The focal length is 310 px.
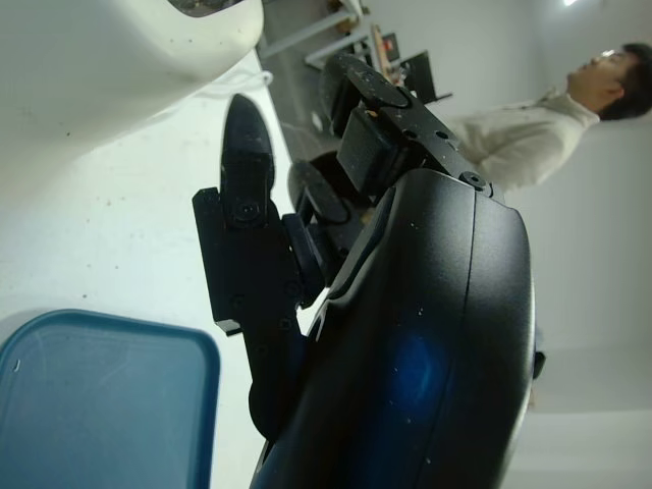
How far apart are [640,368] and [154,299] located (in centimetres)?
430.2

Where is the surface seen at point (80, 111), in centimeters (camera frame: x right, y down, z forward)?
(-8.2, -4.5, 10.6)

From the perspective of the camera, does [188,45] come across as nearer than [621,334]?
Yes

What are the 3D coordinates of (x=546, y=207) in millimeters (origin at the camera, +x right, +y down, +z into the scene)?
(2213, -307, 2911)

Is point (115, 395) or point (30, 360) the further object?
point (115, 395)

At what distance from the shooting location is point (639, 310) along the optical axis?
110.82 inches

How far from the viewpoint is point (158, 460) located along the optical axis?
0.712ft

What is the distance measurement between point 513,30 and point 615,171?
164.6cm

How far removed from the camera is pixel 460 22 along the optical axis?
310.6 centimetres

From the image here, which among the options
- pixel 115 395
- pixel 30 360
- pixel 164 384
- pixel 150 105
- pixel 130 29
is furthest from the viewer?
pixel 164 384

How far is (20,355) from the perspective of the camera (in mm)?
160

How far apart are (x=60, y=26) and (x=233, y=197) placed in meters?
0.067

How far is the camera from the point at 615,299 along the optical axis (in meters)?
2.852

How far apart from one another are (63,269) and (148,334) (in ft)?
0.238

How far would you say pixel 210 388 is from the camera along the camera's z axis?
0.878 feet

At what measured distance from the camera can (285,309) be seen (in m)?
0.076

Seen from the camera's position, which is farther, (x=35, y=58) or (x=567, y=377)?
(x=567, y=377)

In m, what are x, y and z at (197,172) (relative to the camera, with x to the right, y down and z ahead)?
(-0.126, -0.071, 0.326)

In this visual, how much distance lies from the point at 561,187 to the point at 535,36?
1485 mm

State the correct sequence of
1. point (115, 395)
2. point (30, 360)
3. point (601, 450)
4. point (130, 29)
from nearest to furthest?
point (130, 29) < point (30, 360) < point (115, 395) < point (601, 450)

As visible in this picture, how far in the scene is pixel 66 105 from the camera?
102mm

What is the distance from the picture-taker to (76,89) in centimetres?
9.7

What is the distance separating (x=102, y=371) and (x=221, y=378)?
11.7cm
